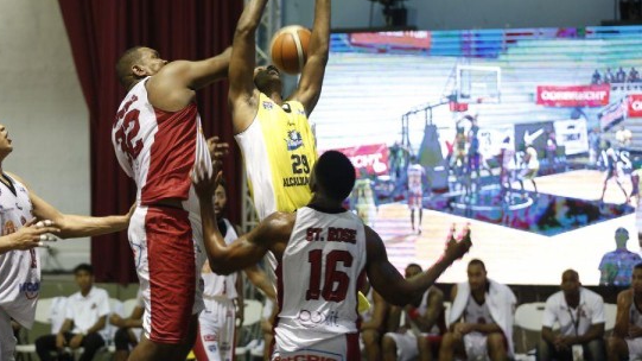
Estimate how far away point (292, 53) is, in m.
6.863
